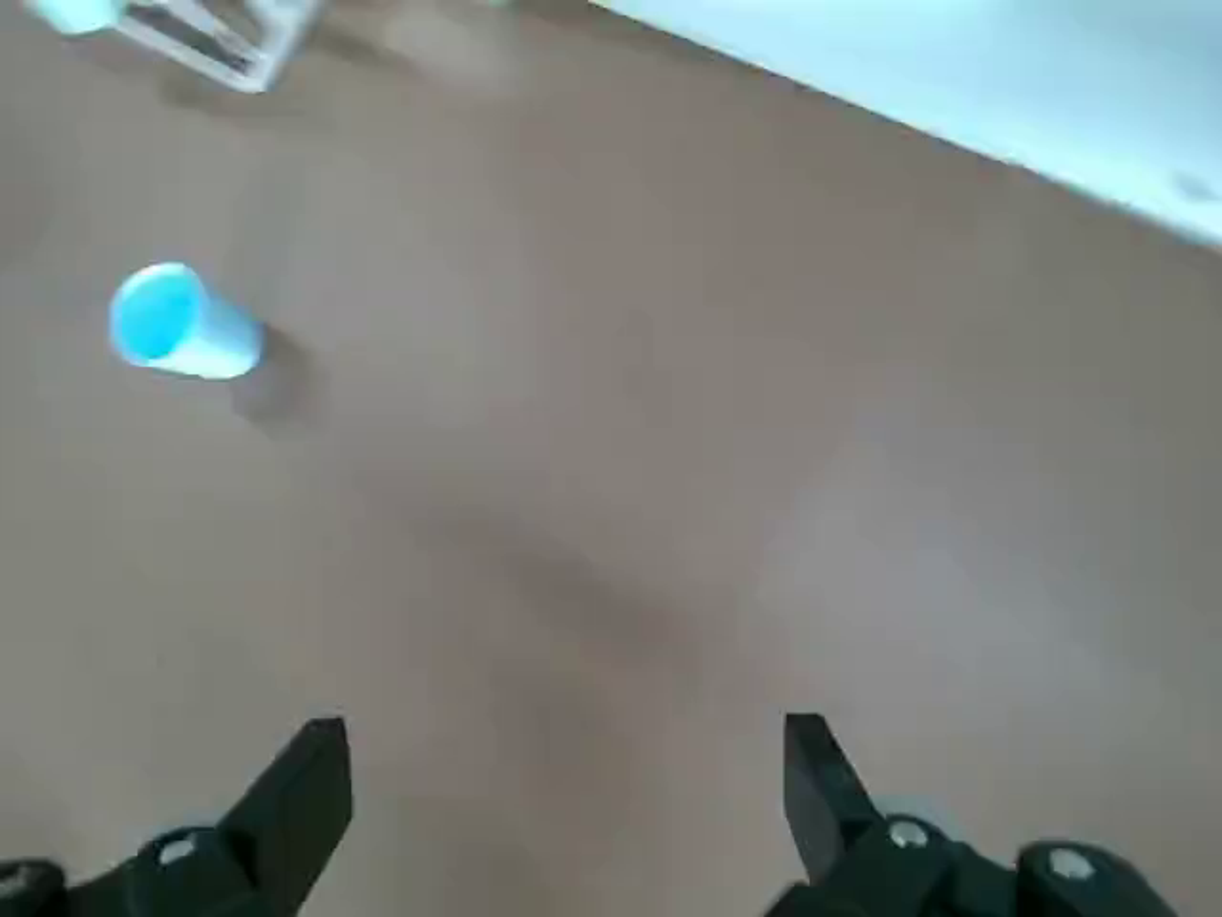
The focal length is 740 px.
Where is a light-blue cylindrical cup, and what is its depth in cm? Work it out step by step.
Location: (172, 325)
Edges: (178, 371), (196, 273)
Size in pixels = sqrt((196 - 178)**2 + (371 - 273)**2) = 100 px
Real size ~ 7.5 cm
Depth = focal length * real size / size in pixels = 740 * 7.5 / 100 = 55.5 cm
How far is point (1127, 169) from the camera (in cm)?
49.2
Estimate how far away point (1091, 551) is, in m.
0.461
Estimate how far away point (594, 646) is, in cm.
51.6
